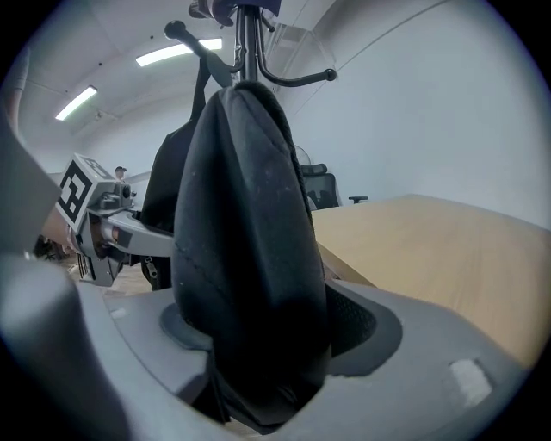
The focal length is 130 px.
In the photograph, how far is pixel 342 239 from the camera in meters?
0.26

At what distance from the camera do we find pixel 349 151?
1.17m

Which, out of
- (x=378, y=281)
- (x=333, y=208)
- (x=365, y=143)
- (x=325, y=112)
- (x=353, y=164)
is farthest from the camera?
(x=325, y=112)

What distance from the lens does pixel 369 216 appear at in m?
0.37

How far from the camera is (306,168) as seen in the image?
159.1 centimetres

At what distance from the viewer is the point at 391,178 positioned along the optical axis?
2.677 feet

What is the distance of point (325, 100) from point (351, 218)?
174.3cm

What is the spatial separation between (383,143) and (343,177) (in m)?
0.58

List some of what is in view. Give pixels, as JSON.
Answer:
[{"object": "bag", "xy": [250, 232]}]

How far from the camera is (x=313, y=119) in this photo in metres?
1.57

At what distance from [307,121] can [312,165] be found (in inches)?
32.43

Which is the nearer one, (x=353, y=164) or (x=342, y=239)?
(x=342, y=239)

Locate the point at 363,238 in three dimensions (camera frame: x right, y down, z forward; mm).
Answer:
(196, 51, 254)

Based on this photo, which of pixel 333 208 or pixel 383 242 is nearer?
pixel 383 242

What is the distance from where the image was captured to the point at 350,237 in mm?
266

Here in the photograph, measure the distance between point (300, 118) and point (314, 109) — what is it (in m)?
0.45

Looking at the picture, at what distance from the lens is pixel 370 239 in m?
0.24

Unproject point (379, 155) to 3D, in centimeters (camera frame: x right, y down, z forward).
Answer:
(87.7, -50.7, 87.1)
